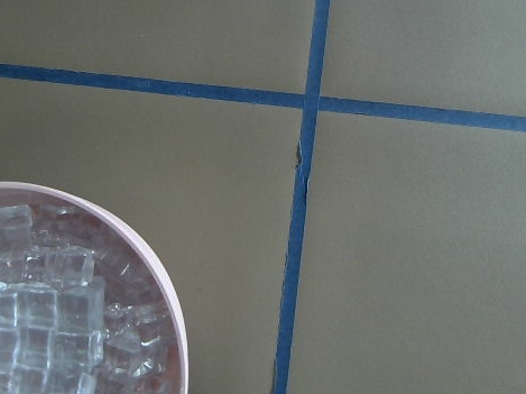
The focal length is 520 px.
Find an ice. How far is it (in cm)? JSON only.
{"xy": [10, 220], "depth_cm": 32.7}
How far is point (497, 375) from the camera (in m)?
0.351
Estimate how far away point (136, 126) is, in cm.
37.6
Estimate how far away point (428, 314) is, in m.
0.356
